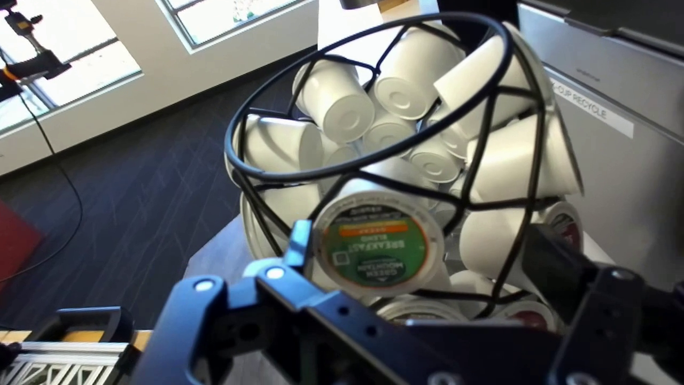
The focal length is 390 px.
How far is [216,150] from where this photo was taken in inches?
123.59

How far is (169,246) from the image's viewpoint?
235.7cm

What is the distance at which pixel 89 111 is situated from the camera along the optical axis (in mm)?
4207

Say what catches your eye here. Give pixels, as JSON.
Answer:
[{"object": "green-labelled pod", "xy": [377, 248]}]

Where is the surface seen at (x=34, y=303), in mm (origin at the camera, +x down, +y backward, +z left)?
(687, -2465, 1948)

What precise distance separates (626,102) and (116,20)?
4383 mm

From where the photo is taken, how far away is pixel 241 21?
150.04 inches

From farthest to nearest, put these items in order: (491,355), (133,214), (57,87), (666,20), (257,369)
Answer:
(57,87) → (133,214) → (257,369) → (666,20) → (491,355)

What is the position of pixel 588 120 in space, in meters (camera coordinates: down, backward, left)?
(-0.056, -0.300, -0.186)

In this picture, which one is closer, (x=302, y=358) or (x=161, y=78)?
(x=302, y=358)

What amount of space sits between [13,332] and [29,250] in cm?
290.2

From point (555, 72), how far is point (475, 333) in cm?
29.4

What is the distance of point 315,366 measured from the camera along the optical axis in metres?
0.099

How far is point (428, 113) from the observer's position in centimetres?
25.0

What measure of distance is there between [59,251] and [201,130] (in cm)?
144.8

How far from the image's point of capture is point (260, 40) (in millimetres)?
3815

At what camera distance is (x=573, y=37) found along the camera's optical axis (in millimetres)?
276

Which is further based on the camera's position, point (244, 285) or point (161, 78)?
point (161, 78)
